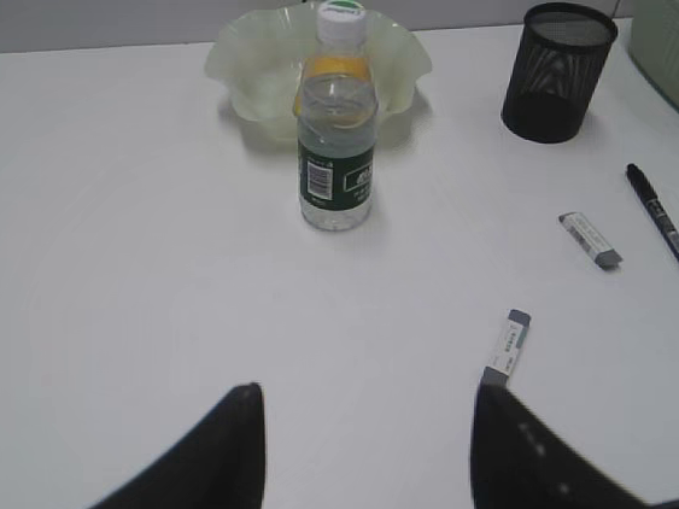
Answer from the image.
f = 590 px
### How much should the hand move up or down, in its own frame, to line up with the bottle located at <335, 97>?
4.0 centimetres up

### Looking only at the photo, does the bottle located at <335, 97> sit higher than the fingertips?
yes

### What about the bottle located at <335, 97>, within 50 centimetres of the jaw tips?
yes

